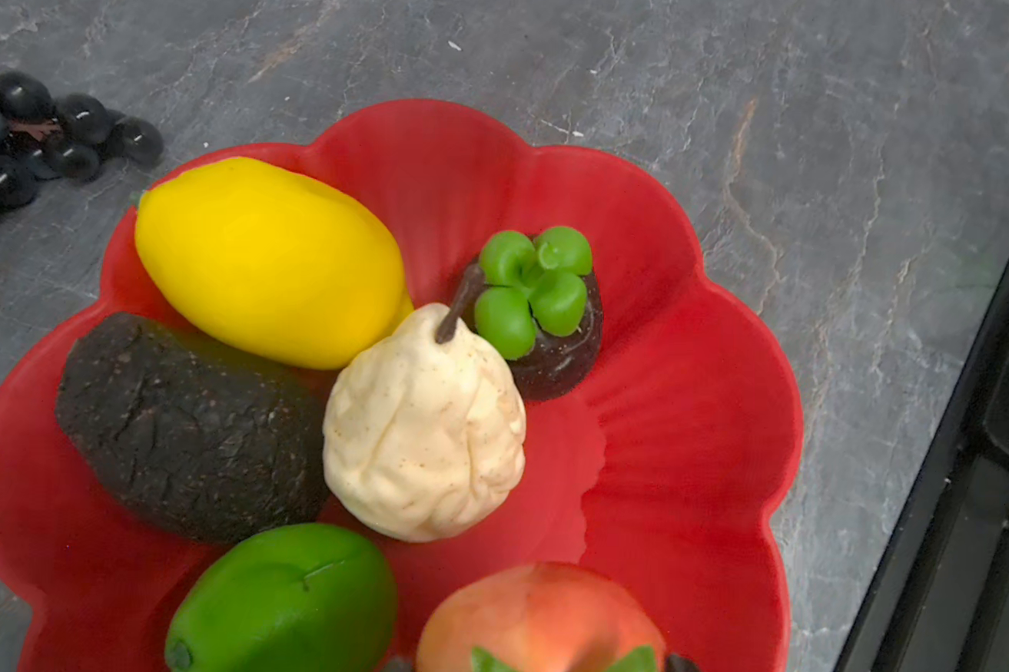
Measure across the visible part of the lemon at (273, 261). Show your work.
Real size ≈ 5.7 cm
Endpoints: (244, 350), (303, 175)
Size in pixels = √((303 − 244)² + (350 − 175)²) = 185 px
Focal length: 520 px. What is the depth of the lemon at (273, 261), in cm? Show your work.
Depth = focal length × real size / size in pixels = 520 × 5.7 / 185 = 16.0 cm
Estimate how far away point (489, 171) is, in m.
0.222
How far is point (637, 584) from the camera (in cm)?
18.9
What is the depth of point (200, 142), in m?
0.256
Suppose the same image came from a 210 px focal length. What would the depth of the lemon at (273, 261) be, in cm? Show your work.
Depth = focal length × real size / size in pixels = 210 × 5.7 / 185 = 6.5 cm
